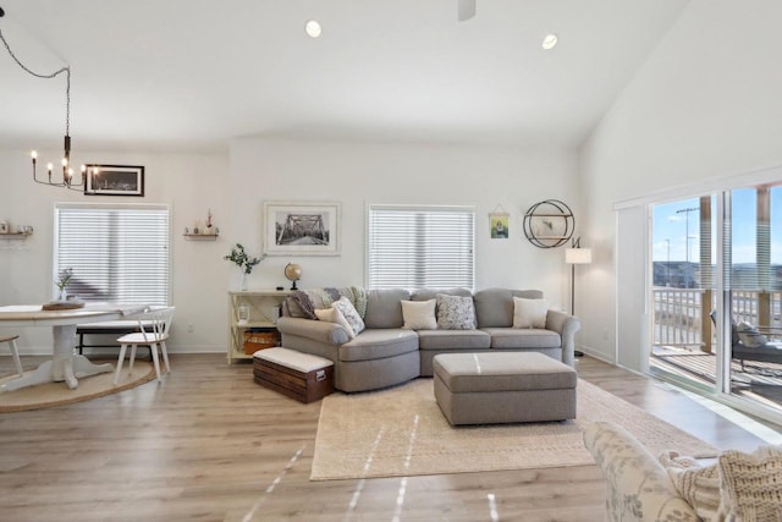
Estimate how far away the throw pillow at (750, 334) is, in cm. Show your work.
Opposite edges: (738, 322), (764, 345)
True size ≈ 30.9 cm
Apparent size = √((764 - 738)² + (345 - 322)²) = 35 px
Focal length ≈ 380 px
Distance from the camera = focal length × true size / apparent size = 380 × 30.9 / 35 = 335.5 cm
